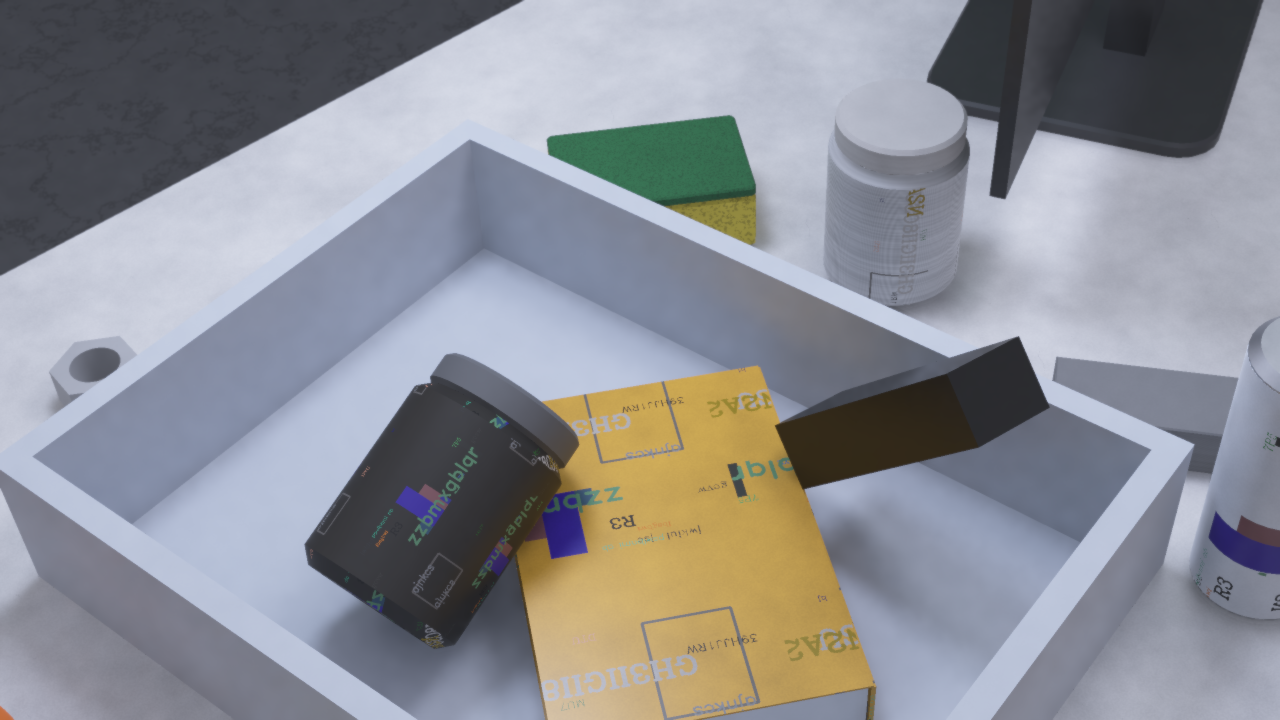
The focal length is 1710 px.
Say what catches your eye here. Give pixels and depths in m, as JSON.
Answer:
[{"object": "block", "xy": [914, 415], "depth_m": 0.666}]

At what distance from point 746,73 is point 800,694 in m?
0.483

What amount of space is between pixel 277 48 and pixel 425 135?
158.4 cm

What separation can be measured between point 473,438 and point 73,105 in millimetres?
1919

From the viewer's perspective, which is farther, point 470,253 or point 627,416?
point 470,253

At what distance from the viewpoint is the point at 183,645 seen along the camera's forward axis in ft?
2.281

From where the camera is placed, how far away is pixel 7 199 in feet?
7.420

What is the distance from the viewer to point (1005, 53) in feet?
3.367

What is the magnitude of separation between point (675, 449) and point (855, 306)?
4.07 inches

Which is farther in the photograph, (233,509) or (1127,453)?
(233,509)

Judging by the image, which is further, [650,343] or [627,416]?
[650,343]

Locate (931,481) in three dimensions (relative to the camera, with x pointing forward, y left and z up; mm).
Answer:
(787, -134, -56)

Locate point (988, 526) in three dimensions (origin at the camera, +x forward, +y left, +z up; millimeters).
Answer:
(766, -156, -74)

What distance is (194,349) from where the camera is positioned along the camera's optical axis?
0.773 meters

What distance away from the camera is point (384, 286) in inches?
34.11

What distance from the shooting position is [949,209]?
841 millimetres

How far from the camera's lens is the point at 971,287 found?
88.8cm

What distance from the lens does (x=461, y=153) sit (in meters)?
0.873
